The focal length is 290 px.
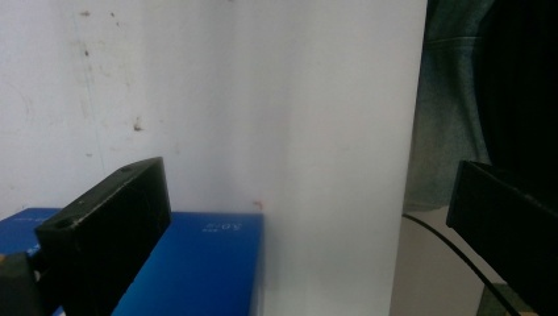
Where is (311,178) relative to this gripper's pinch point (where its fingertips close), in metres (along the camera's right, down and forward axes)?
(0.022, 0.012, 0.166)

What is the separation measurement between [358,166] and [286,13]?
152mm

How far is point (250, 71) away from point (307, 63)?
50 mm

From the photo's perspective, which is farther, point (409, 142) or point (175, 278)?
point (409, 142)

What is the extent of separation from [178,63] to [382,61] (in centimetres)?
17.9

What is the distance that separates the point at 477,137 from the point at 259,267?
1.003 feet

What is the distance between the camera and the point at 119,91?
0.259 metres

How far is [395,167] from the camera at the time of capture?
0.276m

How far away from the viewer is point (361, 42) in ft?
0.806

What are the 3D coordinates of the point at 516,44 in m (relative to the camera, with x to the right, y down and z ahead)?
(0.249, -0.120, 0.298)

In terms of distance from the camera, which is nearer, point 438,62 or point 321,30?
point 321,30

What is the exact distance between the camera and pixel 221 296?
182 mm

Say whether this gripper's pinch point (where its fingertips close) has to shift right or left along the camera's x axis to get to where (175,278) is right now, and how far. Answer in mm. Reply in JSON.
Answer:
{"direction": "left", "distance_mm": 82}

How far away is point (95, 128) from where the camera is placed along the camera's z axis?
268mm

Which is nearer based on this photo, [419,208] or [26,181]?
[26,181]

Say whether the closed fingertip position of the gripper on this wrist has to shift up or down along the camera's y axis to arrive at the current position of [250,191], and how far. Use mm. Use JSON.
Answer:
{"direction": "down", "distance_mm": 25}

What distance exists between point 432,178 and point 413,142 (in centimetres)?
5.3

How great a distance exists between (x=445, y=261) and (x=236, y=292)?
1095 millimetres

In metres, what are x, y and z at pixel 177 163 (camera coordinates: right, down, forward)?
(-0.099, 0.005, 0.277)

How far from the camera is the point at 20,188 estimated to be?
285 millimetres

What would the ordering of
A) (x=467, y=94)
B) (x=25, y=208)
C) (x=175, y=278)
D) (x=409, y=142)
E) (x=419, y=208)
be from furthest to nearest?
1. (x=419, y=208)
2. (x=467, y=94)
3. (x=25, y=208)
4. (x=409, y=142)
5. (x=175, y=278)

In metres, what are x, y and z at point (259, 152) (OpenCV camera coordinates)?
(-0.019, -0.006, 0.273)

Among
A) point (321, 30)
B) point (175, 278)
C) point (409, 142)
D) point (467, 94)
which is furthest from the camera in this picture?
point (467, 94)

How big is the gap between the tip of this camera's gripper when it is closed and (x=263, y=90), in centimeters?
16.1

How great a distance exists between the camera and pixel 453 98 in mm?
360

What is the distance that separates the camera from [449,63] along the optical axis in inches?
13.98

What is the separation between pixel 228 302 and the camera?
0.582 feet
